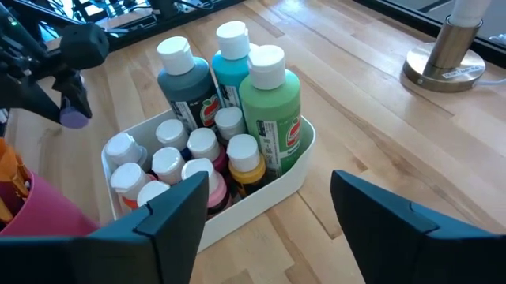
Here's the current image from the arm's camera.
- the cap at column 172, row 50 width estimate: 26 mm
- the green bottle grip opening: 47 mm
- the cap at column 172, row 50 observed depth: 214 mm
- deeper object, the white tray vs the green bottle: the white tray
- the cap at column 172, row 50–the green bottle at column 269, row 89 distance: 89 mm
